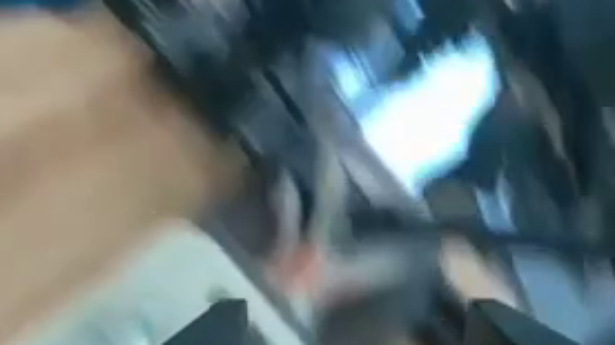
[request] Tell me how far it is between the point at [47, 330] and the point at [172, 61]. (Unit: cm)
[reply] 25.1
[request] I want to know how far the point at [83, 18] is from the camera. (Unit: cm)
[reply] 53.7
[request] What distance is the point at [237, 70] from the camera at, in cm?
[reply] 55.5
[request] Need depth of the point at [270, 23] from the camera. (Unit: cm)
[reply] 52.2
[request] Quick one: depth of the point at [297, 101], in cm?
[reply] 56.4
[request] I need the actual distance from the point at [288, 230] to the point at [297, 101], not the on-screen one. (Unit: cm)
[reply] 10.7
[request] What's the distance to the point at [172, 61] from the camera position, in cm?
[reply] 55.0
